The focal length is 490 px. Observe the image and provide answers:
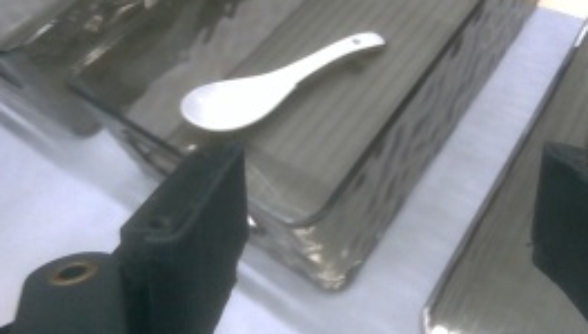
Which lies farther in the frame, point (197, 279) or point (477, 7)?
point (477, 7)

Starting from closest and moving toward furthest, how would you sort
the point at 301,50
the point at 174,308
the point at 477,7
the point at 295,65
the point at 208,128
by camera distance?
the point at 174,308
the point at 477,7
the point at 208,128
the point at 295,65
the point at 301,50

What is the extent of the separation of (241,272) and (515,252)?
0.439 ft

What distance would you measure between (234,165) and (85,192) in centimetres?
23.8

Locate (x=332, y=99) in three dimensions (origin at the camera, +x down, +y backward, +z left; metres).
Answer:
(-0.042, -0.299, -0.025)

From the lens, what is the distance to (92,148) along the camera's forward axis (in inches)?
12.59

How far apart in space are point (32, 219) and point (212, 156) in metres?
0.25

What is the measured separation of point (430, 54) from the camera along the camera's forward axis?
303mm

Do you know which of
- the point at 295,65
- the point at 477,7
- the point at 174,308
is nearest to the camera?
the point at 174,308

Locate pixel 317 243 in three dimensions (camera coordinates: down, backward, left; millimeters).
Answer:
(29, -186, -9)

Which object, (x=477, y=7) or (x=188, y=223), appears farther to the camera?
(x=477, y=7)

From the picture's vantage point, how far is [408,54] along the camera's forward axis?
307mm

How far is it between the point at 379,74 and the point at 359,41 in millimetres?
26

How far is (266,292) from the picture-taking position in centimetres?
24.1

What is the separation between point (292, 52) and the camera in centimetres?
32.9

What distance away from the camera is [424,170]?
25.1 centimetres

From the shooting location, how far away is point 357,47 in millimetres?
302

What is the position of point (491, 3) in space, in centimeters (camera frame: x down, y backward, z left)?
(-8.1, -22.6, -9.7)

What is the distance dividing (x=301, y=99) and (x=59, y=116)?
0.494ft

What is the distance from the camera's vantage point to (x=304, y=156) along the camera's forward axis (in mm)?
280

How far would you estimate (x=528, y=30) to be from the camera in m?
0.30

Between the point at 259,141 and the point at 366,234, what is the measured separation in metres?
0.10

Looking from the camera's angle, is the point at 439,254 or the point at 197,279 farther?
the point at 439,254
